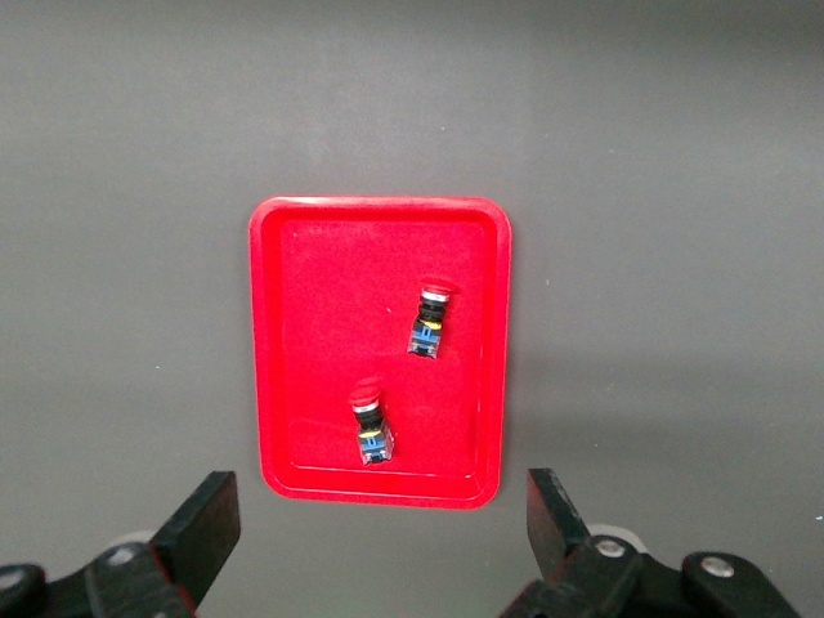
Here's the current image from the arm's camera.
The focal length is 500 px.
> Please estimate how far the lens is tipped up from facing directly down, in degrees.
11 degrees
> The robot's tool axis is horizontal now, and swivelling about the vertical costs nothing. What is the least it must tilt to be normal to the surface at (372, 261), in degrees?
90 degrees
